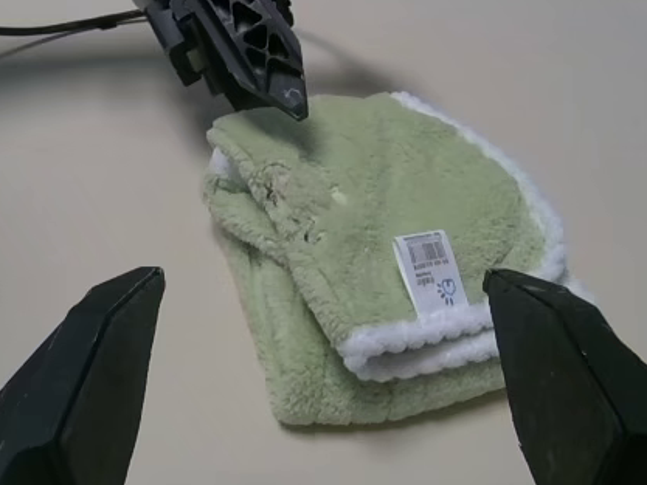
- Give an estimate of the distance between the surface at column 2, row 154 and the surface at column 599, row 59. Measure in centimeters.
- 39.6 cm
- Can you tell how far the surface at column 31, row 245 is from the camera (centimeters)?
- 23.9 cm
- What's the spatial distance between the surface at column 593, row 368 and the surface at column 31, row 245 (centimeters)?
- 21.9 cm
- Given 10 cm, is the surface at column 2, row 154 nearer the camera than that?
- no
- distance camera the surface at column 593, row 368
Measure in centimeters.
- 8.8 cm
